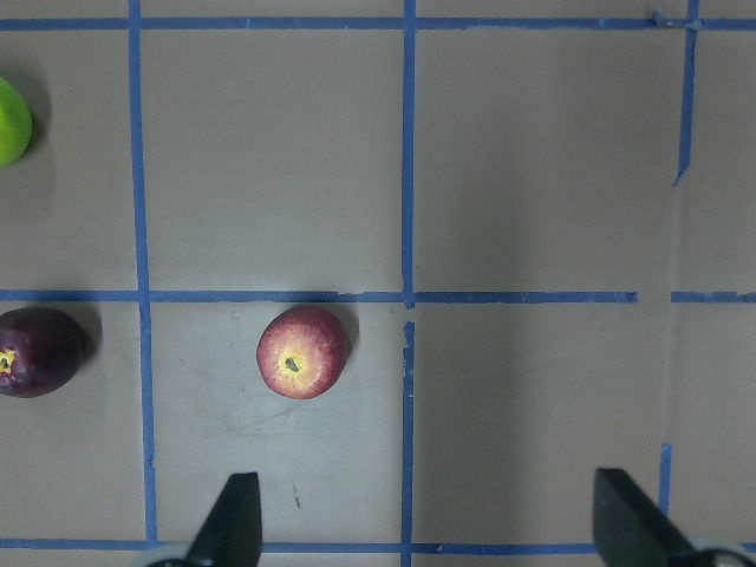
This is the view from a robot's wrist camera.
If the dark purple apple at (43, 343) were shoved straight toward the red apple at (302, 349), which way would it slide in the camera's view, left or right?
right

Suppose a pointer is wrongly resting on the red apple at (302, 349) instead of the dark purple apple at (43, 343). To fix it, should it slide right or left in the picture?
left

